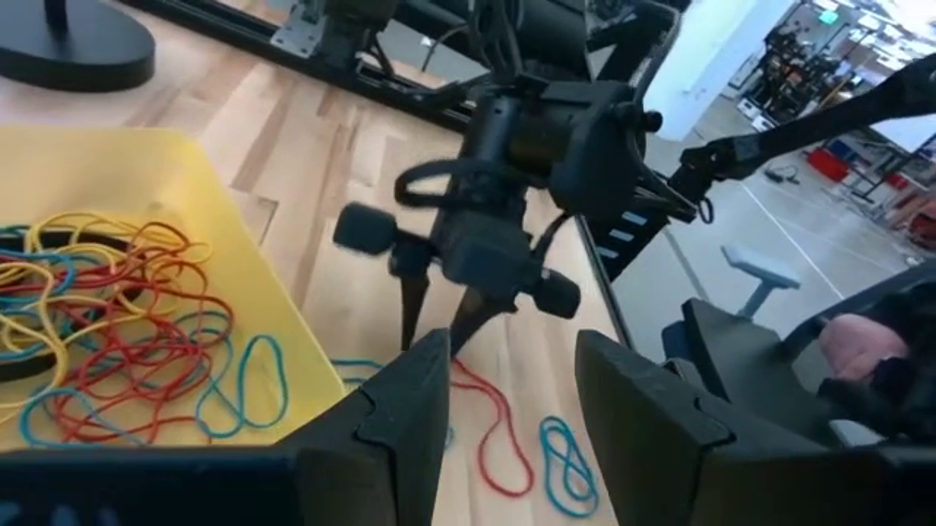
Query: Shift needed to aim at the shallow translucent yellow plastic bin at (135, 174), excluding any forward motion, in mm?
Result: left: 262, up: 1
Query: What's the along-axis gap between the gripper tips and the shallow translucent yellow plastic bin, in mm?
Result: 255
